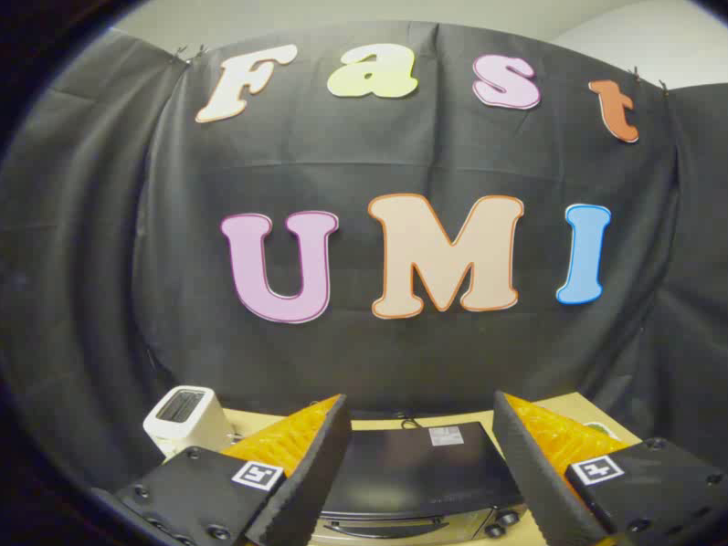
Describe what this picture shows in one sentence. A wide-angle view past two gripper fingers shows a black oven and a white appliance on a tabletop, in front of a black cloth backdrop with colorful letters spelling "Fast UMI".
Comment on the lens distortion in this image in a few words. Strong fisheye distortion with dark corners.
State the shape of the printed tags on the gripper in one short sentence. The printed tags are square.
Compare the small square printed marker @ (257, 475) with point (475, 391): which one is closer to the camera? the small square printed marker @ (257, 475)
